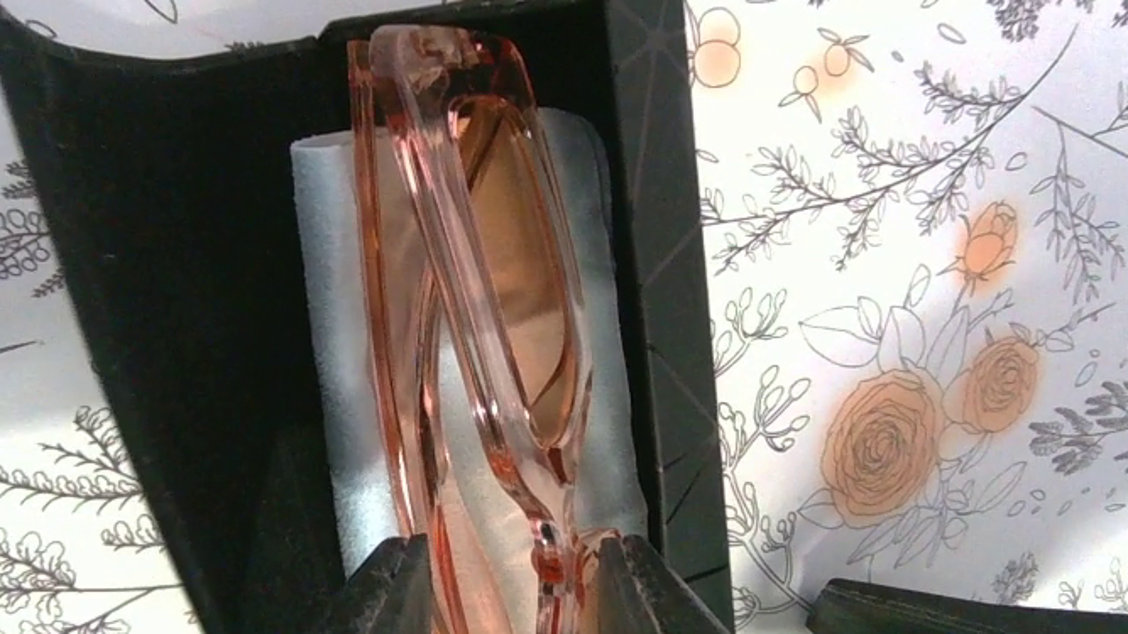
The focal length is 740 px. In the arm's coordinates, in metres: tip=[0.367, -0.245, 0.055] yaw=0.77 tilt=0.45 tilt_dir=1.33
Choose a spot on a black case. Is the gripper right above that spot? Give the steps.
Black case: pixel (156, 137)
Spot straight below the gripper: (481, 529)
Offset right in the picture ≈ -0.039 m
Offset up in the picture ≈ 0.057 m
Picture right, in the arm's axes = (cos(yaw), sin(yaw)) = (cos(0.77), sin(0.77)) = (0.718, 0.696)
Picture up, in the arm's axes = (-sin(yaw), cos(yaw)) = (-0.696, 0.718)
Move = offset right · picture right + offset up · picture up = -0.039 · (0.718, 0.696) + 0.057 · (-0.696, 0.718) = (-0.068, 0.014) m
New position = tip + move = (0.367, -0.245) + (-0.068, 0.014) = (0.299, -0.231) m
Length of the move = √((-0.068)² + 0.014²) = 0.069 m
Lined up (within 0.02 m)? 0.069 ≥ 0.02, so no
